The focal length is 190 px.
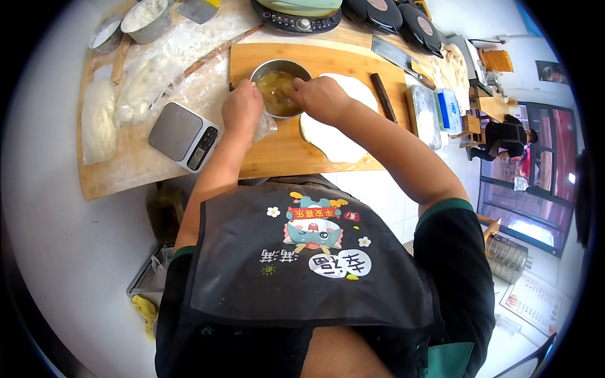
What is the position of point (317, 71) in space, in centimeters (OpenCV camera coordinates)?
(6.4, -35.7, 46.0)

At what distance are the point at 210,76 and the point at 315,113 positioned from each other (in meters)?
0.33

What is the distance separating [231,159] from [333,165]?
30.8 centimetres

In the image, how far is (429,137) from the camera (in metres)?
0.57

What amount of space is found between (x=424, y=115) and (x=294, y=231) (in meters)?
0.65

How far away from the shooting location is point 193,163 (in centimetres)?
43.1

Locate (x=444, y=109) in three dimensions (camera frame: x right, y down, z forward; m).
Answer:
(0.622, -0.366, 0.557)

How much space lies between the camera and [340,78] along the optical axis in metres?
0.47

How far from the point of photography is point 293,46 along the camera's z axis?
0.43m

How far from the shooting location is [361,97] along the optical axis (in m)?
0.49

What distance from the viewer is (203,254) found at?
0.619 ft

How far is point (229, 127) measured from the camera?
33.5 centimetres

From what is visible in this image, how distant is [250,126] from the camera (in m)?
0.34

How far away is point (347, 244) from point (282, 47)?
53.1 centimetres

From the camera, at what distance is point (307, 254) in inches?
8.34

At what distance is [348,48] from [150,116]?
62.2 centimetres

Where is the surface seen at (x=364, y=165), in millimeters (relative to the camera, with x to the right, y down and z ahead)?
(212, -98, 552)
